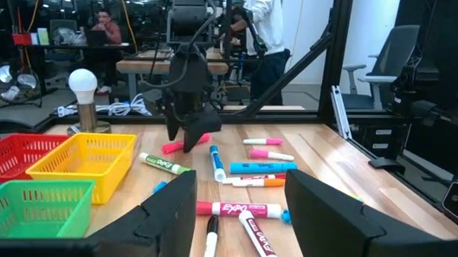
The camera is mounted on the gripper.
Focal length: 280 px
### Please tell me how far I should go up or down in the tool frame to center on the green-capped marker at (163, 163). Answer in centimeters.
It's 16.5 cm down in the gripper's frame.

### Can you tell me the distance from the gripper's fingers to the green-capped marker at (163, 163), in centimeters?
Close to 41.0 cm.

